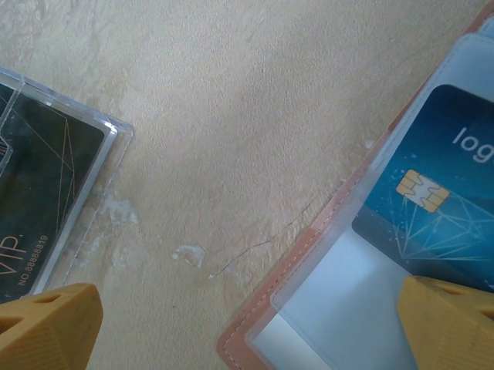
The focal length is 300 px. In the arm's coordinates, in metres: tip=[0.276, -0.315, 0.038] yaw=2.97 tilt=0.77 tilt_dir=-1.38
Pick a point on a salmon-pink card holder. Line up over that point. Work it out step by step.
Salmon-pink card holder: pixel (265, 307)
Where the gripper would land: (264, 287)
Offset right in the image ≈ 0.000 m
Offset up in the image ≈ -0.008 m
Image right, in the arm's axes = (cos(yaw), sin(yaw)) = (cos(2.97), sin(2.97)) = (-0.985, 0.171)
Image up, in the arm's axes = (-sin(yaw), cos(yaw)) = (-0.171, -0.985)
Move = offset right × image right + offset up × image up = 0.000 × (-0.985, 0.171) + (-0.008) × (-0.171, -0.985) = (0.001, 0.008) m
New position = tip + move = (0.276, -0.315) + (0.001, 0.008) = (0.277, -0.307) m
Length of the move = √(0.001² + 0.008²) = 0.008 m
Lined up to begin with (within 0.02 m)? 0.008 < 0.02, so yes
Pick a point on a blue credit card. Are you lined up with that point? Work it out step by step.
Blue credit card: pixel (440, 192)
Where the gripper would land: (264, 287)
Offset right in the image ≈ 0.057 m
Offset up in the image ≈ 0.029 m
Image right, in the arm's axes = (cos(yaw), sin(yaw)) = (cos(2.97), sin(2.97)) = (-0.985, 0.171)
Image up, in the arm's axes = (-sin(yaw), cos(yaw)) = (-0.171, -0.985)
Move = offset right × image right + offset up × image up = 0.057 × (-0.985, 0.171) + 0.029 × (-0.171, -0.985) = (-0.061, -0.019) m
New position = tip + move = (0.276, -0.315) + (-0.061, -0.019) = (0.215, -0.334) m
Length of the move = √((-0.061)² + (-0.019)²) = 0.064 m
Lined up (within 0.02 m)? 0.064 ≥ 0.02, so no
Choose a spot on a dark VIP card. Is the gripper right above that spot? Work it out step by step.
Dark VIP card: pixel (38, 192)
Where the gripper would land: (264, 287)
Offset right in the image ≈ -0.097 m
Offset up in the image ≈ 0.037 m
Image right, in the arm's axes = (cos(yaw), sin(yaw)) = (cos(2.97), sin(2.97)) = (-0.985, 0.171)
Image up, in the arm's axes = (-sin(yaw), cos(yaw)) = (-0.171, -0.985)
Move = offset right × image right + offset up × image up = -0.097 × (-0.985, 0.171) + 0.037 × (-0.171, -0.985) = (0.089, -0.053) m
New position = tip + move = (0.276, -0.315) + (0.089, -0.053) = (0.365, -0.368) m
Length of the move = √(0.089² + (-0.053)²) = 0.104 m
Lined up (within 0.02 m)? 0.104 ≥ 0.02, so no
